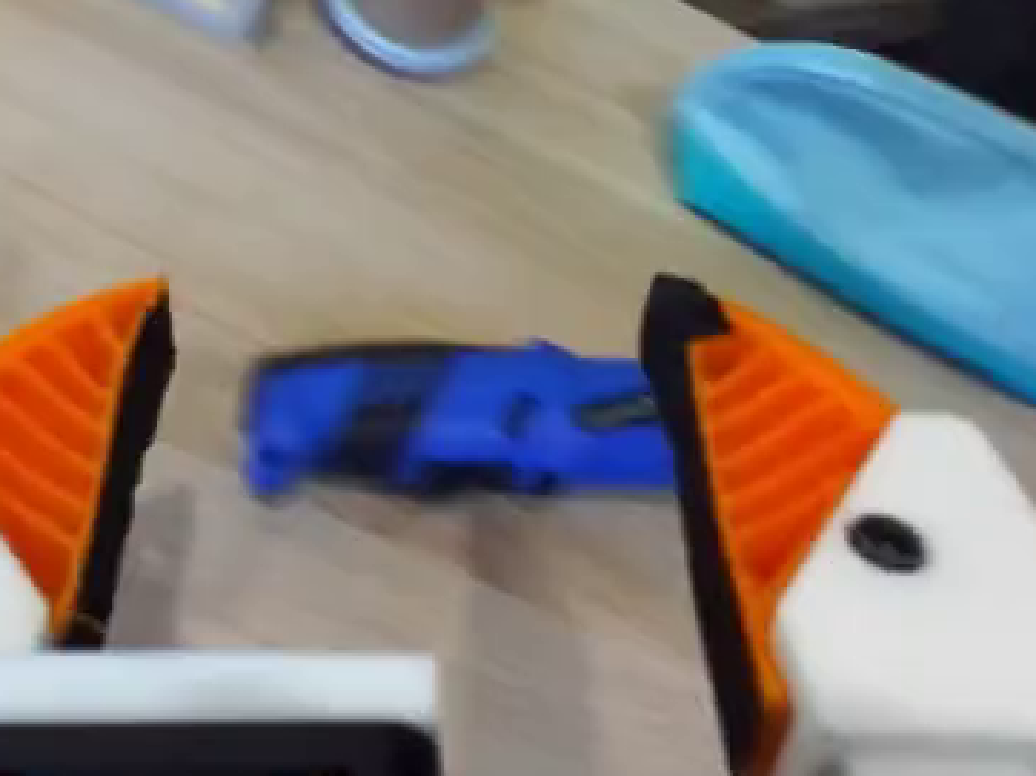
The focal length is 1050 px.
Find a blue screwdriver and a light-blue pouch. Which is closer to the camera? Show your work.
Blue screwdriver: at (445, 419), depth ≈ 33.8 cm
Light-blue pouch: at (948, 219), depth ≈ 42.9 cm
Compare the depths: 33.8 < 42.9
Closer: blue screwdriver
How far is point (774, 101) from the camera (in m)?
0.43
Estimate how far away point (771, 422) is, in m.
0.15
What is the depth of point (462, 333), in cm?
40.0
